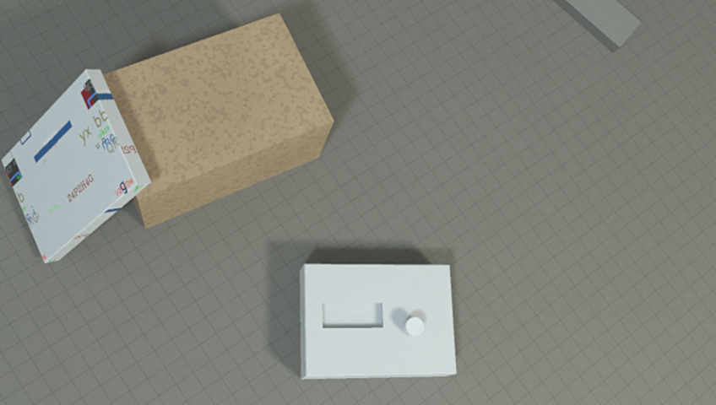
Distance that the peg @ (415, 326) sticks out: 7mm
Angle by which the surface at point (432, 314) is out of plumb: 90 deg
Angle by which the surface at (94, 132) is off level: 51 deg
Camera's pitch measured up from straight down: 19 deg
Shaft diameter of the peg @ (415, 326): 9mm
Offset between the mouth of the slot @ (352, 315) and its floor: 4mm
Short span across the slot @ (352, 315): 13mm
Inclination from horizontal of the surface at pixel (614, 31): 0 deg
